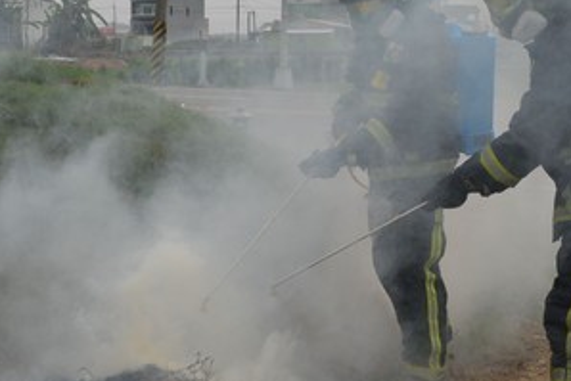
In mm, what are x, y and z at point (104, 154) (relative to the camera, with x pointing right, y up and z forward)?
(-1163, 234, 6217)

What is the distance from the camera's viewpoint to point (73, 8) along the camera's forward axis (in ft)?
41.4

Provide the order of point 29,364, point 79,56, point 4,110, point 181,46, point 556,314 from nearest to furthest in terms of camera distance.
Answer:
point 556,314 < point 29,364 < point 4,110 < point 79,56 < point 181,46

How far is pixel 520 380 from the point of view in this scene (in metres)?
4.89

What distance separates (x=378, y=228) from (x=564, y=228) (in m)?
0.80

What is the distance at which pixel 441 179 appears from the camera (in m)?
4.37

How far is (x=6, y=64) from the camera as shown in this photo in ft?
25.1

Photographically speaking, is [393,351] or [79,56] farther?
[79,56]

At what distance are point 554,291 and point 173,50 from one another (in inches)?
666

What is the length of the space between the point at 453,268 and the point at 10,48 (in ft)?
16.7

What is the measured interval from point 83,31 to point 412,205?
27.9 feet

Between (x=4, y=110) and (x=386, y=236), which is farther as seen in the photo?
(x=4, y=110)

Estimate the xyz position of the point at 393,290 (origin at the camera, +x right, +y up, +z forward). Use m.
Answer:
(0.49, -0.45, 4.49)

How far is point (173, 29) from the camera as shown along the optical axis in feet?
80.3

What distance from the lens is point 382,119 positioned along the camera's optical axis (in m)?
4.40

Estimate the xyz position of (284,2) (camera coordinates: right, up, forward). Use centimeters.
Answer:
(-2, 251, 1315)

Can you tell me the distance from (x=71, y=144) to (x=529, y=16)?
3.64 m

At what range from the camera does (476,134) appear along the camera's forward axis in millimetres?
4618

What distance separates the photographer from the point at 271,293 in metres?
4.60

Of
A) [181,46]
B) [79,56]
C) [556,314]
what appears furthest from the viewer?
[181,46]

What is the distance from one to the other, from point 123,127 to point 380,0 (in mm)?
2860

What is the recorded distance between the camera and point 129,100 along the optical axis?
728 centimetres

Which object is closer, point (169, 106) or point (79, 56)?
point (169, 106)
